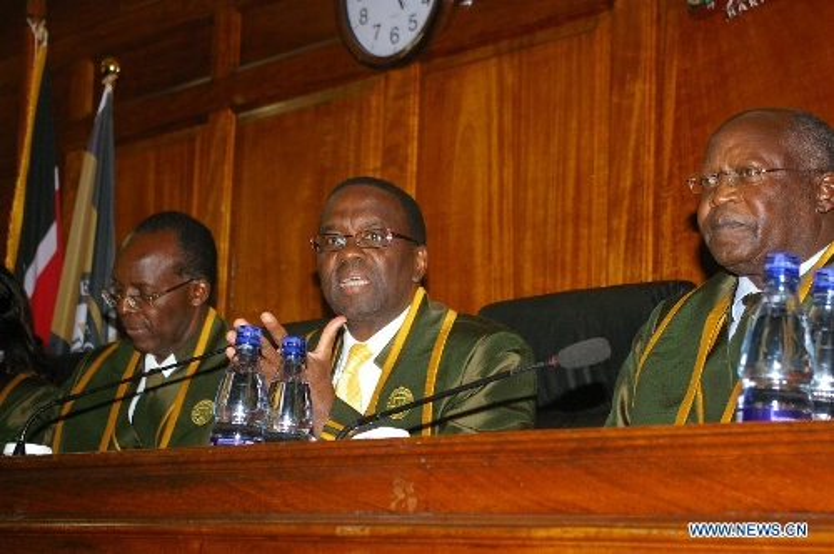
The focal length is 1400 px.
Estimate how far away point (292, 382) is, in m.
2.56
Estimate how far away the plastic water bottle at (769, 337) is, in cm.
198.7
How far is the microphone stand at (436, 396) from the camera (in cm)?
223.4
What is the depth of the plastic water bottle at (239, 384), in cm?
258.2
